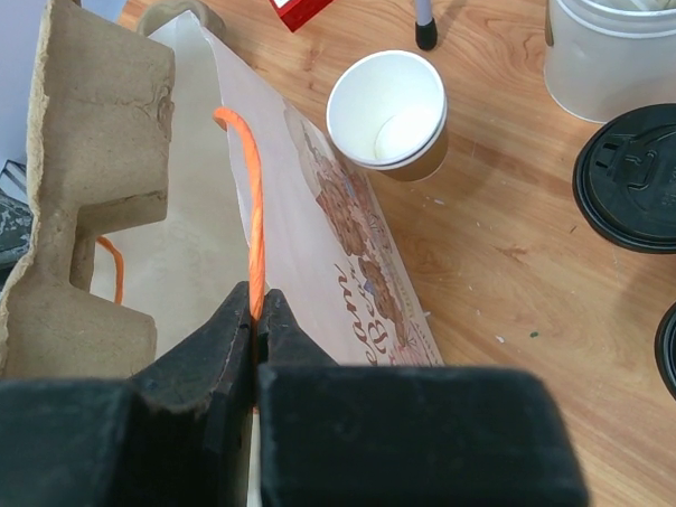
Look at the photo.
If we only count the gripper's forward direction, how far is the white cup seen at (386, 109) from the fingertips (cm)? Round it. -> 23 centimeters
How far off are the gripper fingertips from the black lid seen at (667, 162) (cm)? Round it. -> 27 centimeters
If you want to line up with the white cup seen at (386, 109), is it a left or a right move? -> right
